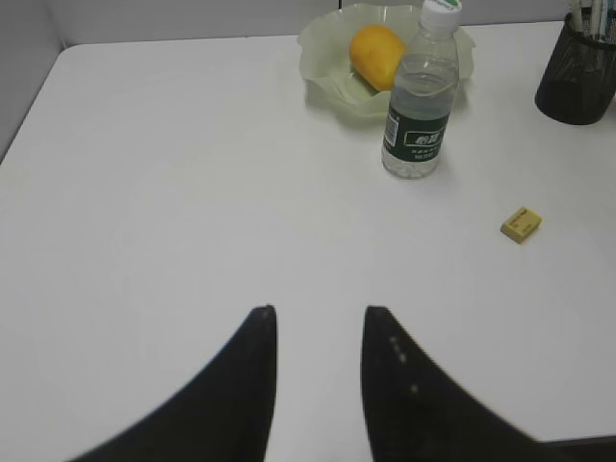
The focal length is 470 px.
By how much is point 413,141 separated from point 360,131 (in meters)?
0.102

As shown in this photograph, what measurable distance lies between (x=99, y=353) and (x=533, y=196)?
0.417m

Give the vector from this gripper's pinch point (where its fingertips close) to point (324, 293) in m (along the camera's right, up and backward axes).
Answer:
(0.012, -0.031, -0.281)

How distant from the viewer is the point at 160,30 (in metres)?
0.665

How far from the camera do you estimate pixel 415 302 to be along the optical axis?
0.395 meters

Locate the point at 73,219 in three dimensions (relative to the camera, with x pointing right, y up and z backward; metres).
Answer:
(-0.225, -0.005, -0.458)

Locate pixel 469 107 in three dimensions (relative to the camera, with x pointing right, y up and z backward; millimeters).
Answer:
(193, 129, -571)

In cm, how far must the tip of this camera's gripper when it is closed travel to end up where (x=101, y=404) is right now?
28.6

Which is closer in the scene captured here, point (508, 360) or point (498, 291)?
point (508, 360)

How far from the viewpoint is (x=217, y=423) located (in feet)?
0.230

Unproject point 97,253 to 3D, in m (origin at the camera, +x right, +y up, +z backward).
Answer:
(-0.190, -0.035, -0.431)

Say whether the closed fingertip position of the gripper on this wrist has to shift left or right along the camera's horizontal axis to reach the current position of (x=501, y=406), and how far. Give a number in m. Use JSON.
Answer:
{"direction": "right", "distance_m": 0.135}

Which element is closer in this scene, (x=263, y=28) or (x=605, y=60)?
(x=605, y=60)

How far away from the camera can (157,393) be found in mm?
347

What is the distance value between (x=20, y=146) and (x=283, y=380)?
400mm

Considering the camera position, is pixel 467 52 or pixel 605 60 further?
pixel 467 52

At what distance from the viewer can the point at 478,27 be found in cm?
69.5

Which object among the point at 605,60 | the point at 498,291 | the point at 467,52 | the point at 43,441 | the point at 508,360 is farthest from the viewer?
the point at 467,52

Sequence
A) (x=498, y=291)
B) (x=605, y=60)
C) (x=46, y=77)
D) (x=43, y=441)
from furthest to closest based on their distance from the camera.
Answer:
(x=46, y=77)
(x=605, y=60)
(x=498, y=291)
(x=43, y=441)

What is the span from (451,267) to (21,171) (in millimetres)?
445

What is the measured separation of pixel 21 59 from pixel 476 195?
53.7 cm

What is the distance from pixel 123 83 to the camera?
1.997ft

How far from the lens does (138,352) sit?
36.8 cm

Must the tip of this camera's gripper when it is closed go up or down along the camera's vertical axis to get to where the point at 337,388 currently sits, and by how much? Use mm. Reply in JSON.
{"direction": "down", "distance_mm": 92}

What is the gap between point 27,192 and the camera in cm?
48.3

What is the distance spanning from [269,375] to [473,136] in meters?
0.488

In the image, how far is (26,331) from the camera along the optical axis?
14.97 inches
